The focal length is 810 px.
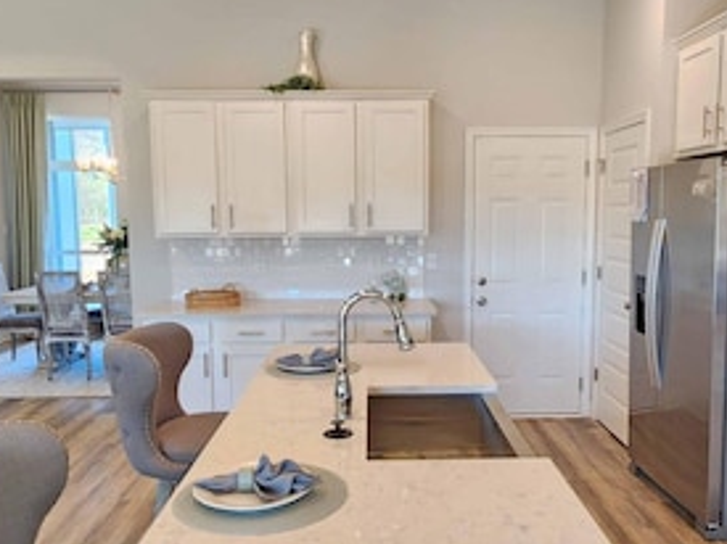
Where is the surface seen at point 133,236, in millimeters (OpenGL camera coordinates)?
(-1555, 226, -5547)

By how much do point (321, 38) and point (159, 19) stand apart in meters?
1.06

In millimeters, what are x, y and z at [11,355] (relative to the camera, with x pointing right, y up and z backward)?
(-3647, -885, -8415)

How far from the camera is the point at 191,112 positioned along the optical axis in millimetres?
5170

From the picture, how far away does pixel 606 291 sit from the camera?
533 cm

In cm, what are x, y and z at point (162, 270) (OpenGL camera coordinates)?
(-137, -1, -558)

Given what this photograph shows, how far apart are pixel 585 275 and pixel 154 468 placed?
11.8 feet

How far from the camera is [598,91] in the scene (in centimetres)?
551

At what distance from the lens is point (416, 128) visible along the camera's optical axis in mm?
5190

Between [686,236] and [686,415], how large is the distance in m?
0.83

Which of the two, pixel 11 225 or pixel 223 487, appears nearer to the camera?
pixel 223 487

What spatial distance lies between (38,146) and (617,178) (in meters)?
7.26

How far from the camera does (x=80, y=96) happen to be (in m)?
10.0

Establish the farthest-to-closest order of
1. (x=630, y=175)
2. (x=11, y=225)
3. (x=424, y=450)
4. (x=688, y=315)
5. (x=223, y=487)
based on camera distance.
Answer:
1. (x=11, y=225)
2. (x=630, y=175)
3. (x=688, y=315)
4. (x=424, y=450)
5. (x=223, y=487)

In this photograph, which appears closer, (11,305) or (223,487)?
(223,487)

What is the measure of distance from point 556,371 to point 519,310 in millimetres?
511

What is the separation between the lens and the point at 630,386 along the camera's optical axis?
4442 mm

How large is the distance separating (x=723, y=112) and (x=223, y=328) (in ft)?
9.87

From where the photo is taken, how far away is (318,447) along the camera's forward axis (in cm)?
196

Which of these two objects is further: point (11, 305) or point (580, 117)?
point (11, 305)

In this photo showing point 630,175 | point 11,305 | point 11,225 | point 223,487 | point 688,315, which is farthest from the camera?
point 11,225

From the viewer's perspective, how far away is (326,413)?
2297 millimetres

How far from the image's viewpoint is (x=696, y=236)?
355 centimetres
